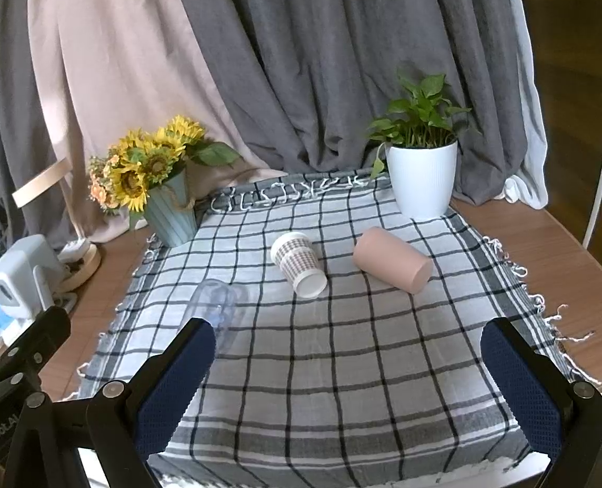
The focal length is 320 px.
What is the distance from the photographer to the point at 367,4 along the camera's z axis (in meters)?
0.525

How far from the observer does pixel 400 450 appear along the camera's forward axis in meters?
0.275

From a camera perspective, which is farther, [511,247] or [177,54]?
[177,54]

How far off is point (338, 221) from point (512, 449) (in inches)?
20.31

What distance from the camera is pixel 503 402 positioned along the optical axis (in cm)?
27.6

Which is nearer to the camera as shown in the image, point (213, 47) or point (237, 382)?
point (237, 382)

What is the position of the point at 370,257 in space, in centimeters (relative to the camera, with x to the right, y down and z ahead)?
(10.1, 2.0, 46.6)

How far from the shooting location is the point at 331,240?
2.001ft

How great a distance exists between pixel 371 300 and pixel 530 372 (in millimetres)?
400

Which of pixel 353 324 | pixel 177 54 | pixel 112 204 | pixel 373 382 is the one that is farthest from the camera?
pixel 177 54

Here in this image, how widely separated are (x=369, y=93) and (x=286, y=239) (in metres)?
0.399

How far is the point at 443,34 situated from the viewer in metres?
0.476

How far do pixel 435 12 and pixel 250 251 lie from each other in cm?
58.9

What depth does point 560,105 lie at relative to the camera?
406 millimetres

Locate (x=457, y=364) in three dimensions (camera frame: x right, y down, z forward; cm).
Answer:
(18.1, 14.8, 33.6)

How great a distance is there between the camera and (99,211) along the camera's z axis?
2.814 ft

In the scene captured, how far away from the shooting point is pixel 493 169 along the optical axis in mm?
555

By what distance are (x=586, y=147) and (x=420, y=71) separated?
352 mm

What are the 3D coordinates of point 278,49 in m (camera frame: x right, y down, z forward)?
(-0.059, -0.394, 0.578)

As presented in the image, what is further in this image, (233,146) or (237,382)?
(233,146)

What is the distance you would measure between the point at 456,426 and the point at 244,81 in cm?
69.9

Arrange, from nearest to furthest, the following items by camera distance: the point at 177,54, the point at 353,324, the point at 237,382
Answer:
1. the point at 237,382
2. the point at 353,324
3. the point at 177,54

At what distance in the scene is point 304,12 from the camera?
551 mm
